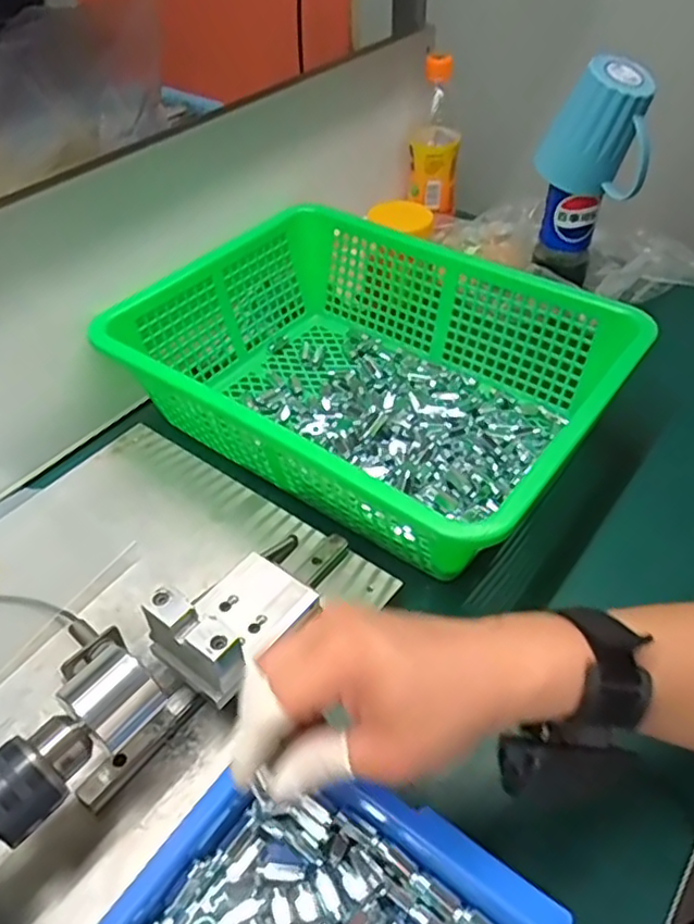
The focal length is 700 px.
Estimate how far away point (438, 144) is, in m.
0.809
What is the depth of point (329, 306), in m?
0.557
